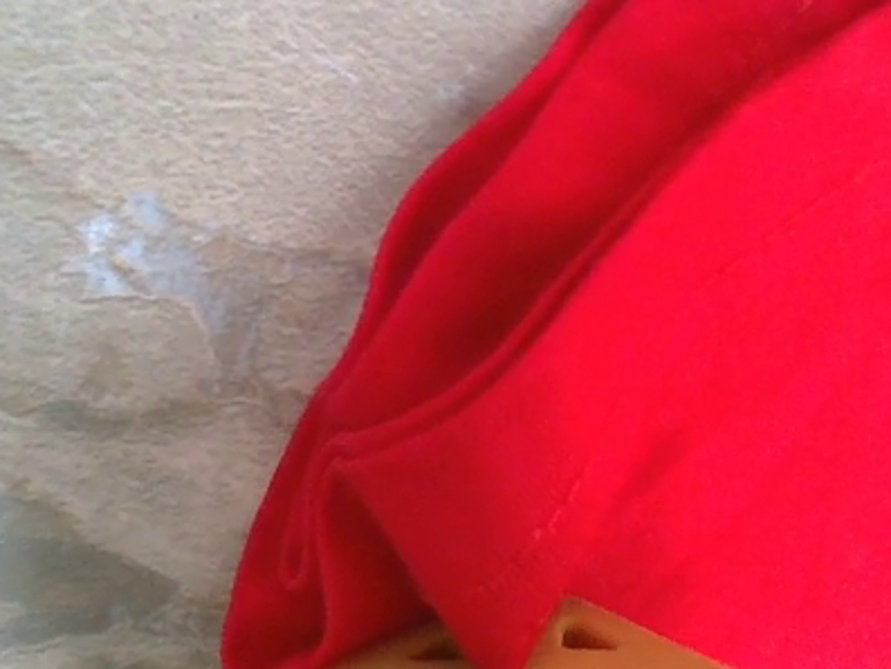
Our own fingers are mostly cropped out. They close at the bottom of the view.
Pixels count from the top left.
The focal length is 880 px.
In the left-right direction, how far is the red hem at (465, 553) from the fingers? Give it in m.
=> Left: 0.004 meters.
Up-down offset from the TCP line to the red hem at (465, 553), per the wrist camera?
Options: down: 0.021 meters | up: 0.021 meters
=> up: 0.021 meters
